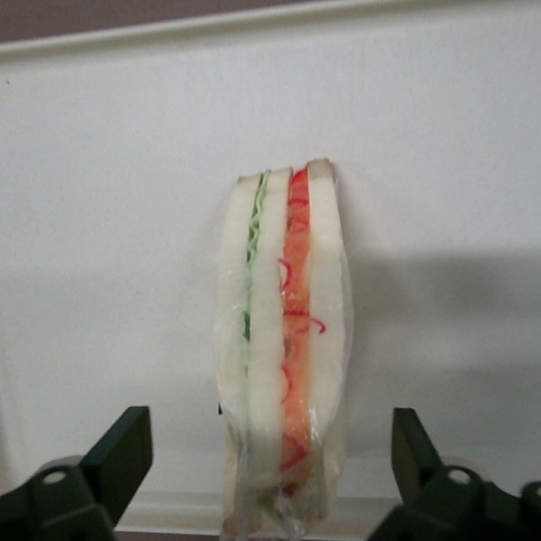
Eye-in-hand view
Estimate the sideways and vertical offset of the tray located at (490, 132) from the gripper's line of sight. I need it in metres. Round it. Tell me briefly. Shift it 0.10 meters right and 0.11 meters up.
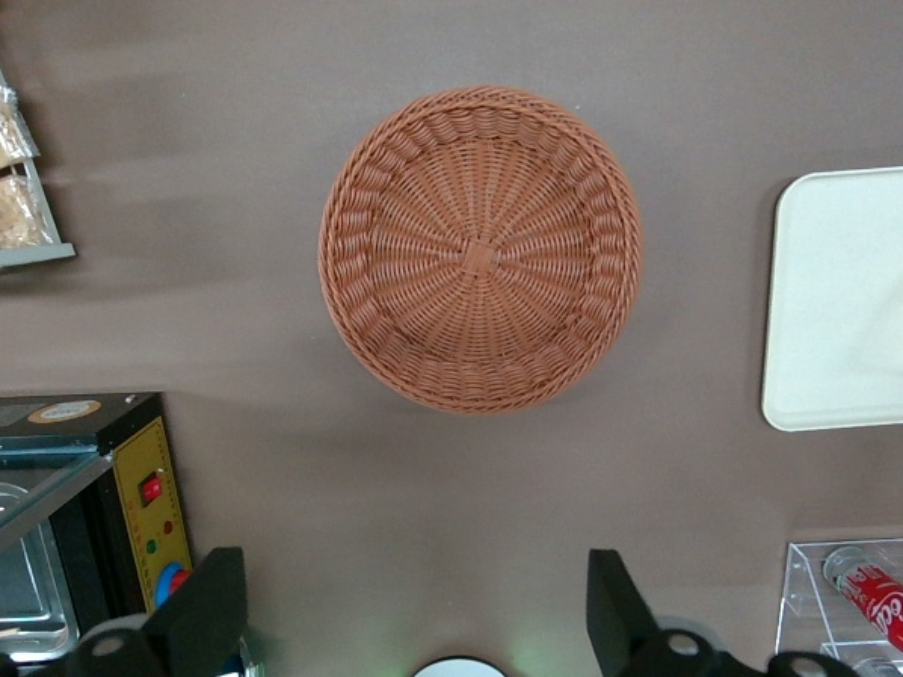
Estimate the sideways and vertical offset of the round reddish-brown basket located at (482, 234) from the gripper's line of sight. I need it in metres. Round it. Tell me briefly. Shift it 0.03 meters right and 0.11 meters up.
